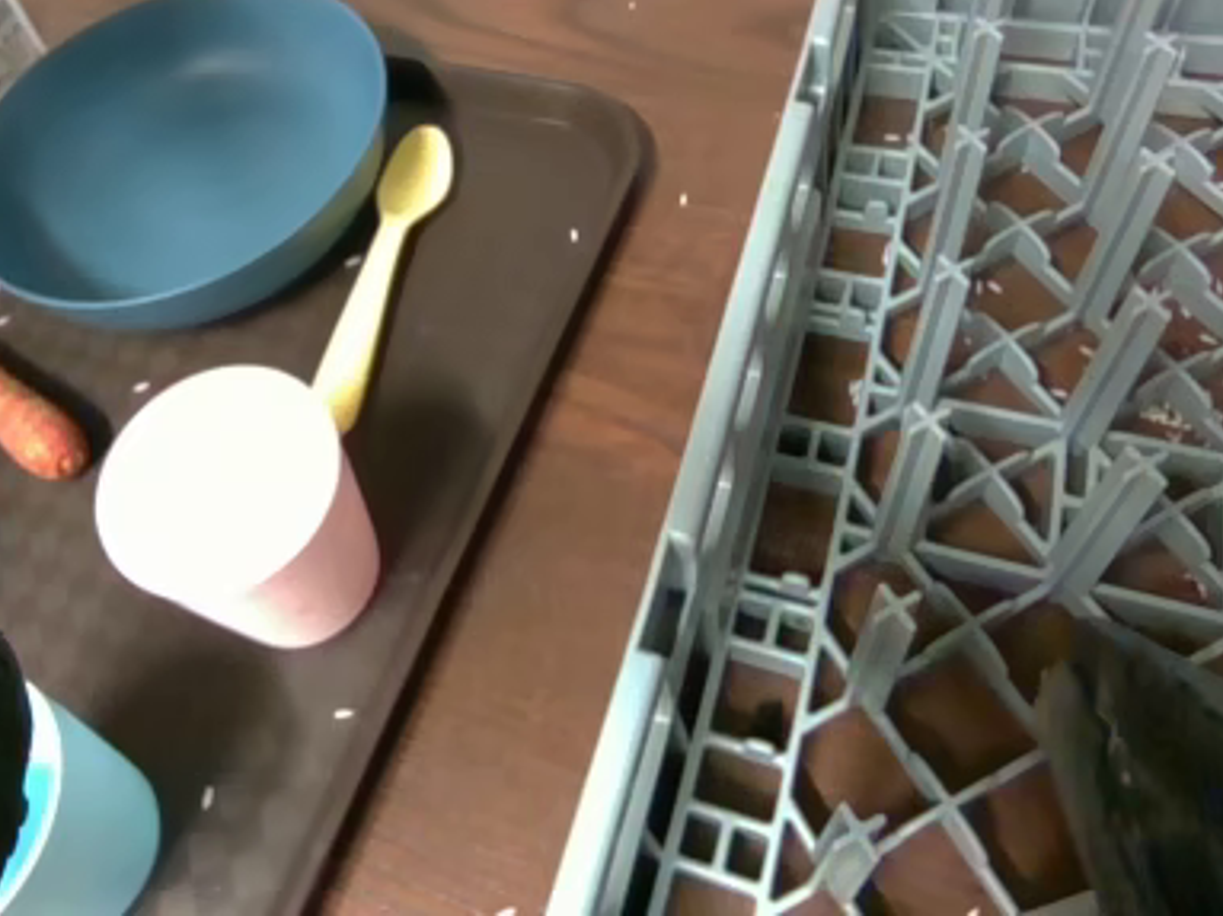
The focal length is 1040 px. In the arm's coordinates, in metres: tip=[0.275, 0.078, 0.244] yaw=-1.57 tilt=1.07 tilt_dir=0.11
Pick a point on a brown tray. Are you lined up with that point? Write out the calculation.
Brown tray: at (212, 706)
Spot straight below the gripper: below the image
Offset right in the image ≈ -0.154 m
Offset up in the image ≈ 0.078 m
Image right, in the arm's axes = (cos(yaw), sin(yaw)) = (cos(-1.57), sin(-1.57)) = (0.001, -1.000)
Image up, in the arm's axes = (-sin(yaw), cos(yaw)) = (1.000, 0.001)
Move = offset right × image right + offset up × image up = -0.154 × (0.001, -1.000) + 0.078 × (1.000, 0.001) = (0.078, 0.154) m
New position = tip + move = (0.275, 0.078) + (0.078, 0.154) = (0.353, 0.232) m
Distance to move = √(0.078² + 0.154²) = 0.173 m
Lined up (within 0.02 m)? 0.173 ≥ 0.02, so no
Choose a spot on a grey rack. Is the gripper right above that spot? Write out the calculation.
Grey rack: at (1125, 384)
Spot straight below the gripper: below the image
Offset right in the image ≈ 0.151 m
Offset up in the image ≈ 0.149 m
Image right, in the arm's axes = (cos(yaw), sin(yaw)) = (cos(-1.57), sin(-1.57)) = (0.001, -1.000)
Image up, in the arm's axes = (-sin(yaw), cos(yaw)) = (1.000, 0.001)
Move = offset right × image right + offset up × image up = 0.151 × (0.001, -1.000) + 0.149 × (1.000, 0.001) = (0.149, -0.151) m
New position = tip + move = (0.275, 0.078) + (0.149, -0.151) = (0.424, -0.073) m
Distance to move = √(0.149² + (-0.151)²) = 0.212 m
Lined up (within 0.02 m)? 0.212 ≥ 0.02, so no
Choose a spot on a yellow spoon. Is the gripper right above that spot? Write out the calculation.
Yellow spoon: at (416, 177)
Spot straight below the gripper: below the image
Offset right in the image ≈ -0.093 m
Offset up in the image ≈ 0.308 m
Image right, in the arm's axes = (cos(yaw), sin(yaw)) = (cos(-1.57), sin(-1.57)) = (0.001, -1.000)
Image up, in the arm's axes = (-sin(yaw), cos(yaw)) = (1.000, 0.001)
Move = offset right × image right + offset up × image up = -0.093 × (0.001, -1.000) + 0.308 × (1.000, 0.001) = (0.308, 0.093) m
New position = tip + move = (0.275, 0.078) + (0.308, 0.093) = (0.583, 0.171) m
Distance to move = √(0.308² + 0.093²) = 0.322 m
Lined up (within 0.02 m)? 0.322 ≥ 0.02, so no
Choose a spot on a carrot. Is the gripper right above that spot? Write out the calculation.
Carrot: at (27, 422)
Spot straight below the gripper: below the image
Offset right in the image ≈ -0.240 m
Offset up in the image ≈ 0.183 m
Image right, in the arm's axes = (cos(yaw), sin(yaw)) = (cos(-1.57), sin(-1.57)) = (0.001, -1.000)
Image up, in the arm's axes = (-sin(yaw), cos(yaw)) = (1.000, 0.001)
Move = offset right × image right + offset up × image up = -0.240 × (0.001, -1.000) + 0.183 × (1.000, 0.001) = (0.183, 0.240) m
New position = tip + move = (0.275, 0.078) + (0.183, 0.240) = (0.458, 0.318) m
Distance to move = √(0.183² + 0.240²) = 0.302 m
Lined up (within 0.02 m)? 0.302 ≥ 0.02, so no
